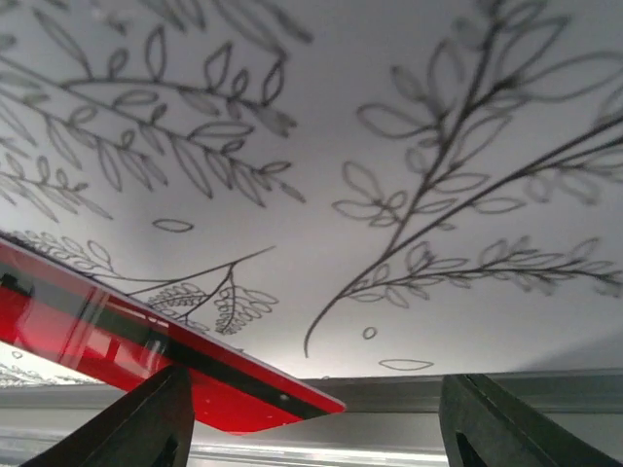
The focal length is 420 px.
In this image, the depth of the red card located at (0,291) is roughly 0.080 m.
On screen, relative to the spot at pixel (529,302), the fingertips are lower.
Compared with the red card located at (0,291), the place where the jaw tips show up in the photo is lower.
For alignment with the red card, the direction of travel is left.
